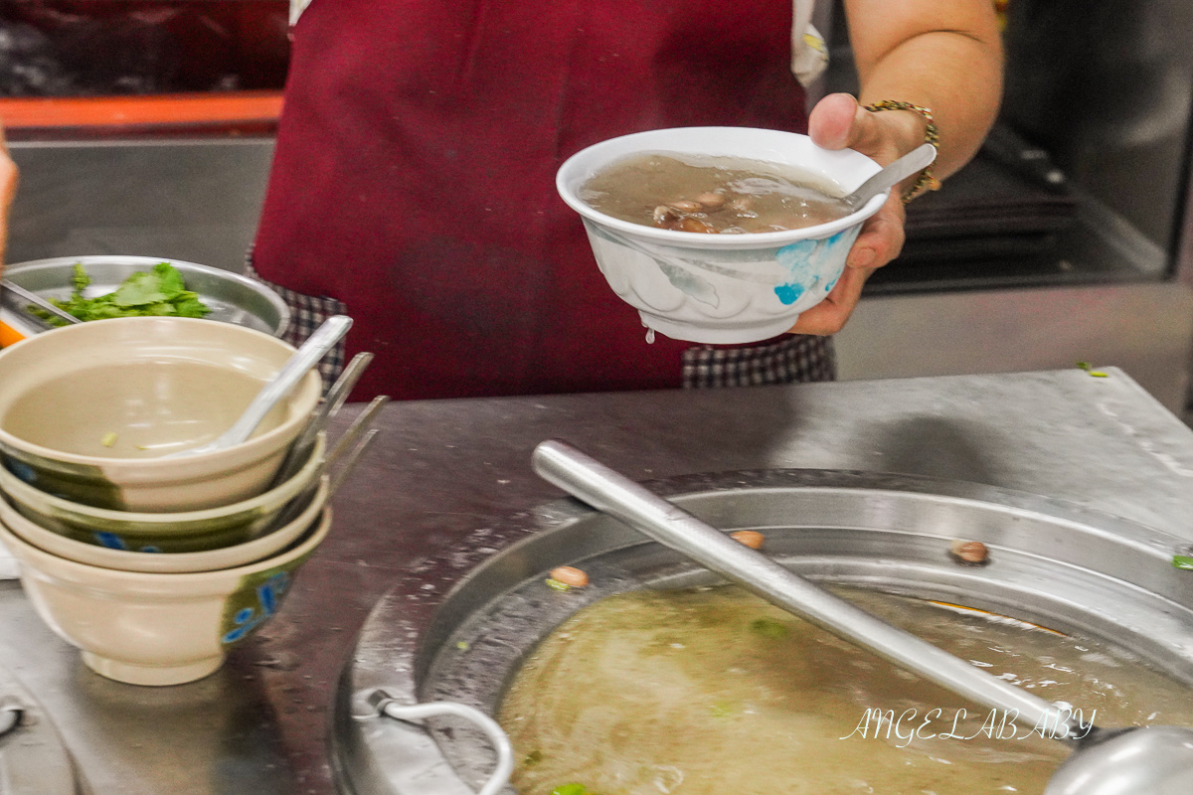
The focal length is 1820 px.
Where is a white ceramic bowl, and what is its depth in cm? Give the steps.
Position in the image: (721, 263)
Endpoints: (590, 239), (852, 242)
Span in pixels = √((852 - 590)² + (242 - 239)²) = 262 px
Actual span ≈ 13.4 cm
Distance from the camera = focal length × actual span / span in pixels = 1820 × 13.4 / 262 = 93.1 cm
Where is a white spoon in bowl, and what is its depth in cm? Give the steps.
Position in the image: (279, 384)
Endpoints: (165, 455), (348, 317)
Span in pixels = √((348 - 165)² + (455 - 317)²) = 229 px
Actual span ≈ 10.2 cm
Distance from the camera = focal length × actual span / span in pixels = 1820 × 10.2 / 229 = 81.1 cm
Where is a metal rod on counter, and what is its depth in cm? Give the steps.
Position in the image: (780, 583)
Endpoints: (537, 454), (1076, 735)
Span in pixels = √((1076 - 537)² + (735 - 454)²) = 608 px
Actual span ≈ 30.6 cm
Distance from the camera = focal length × actual span / span in pixels = 1820 × 30.6 / 608 = 91.6 cm
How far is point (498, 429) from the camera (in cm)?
110.2
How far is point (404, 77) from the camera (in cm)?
123.0
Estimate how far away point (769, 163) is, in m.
1.00
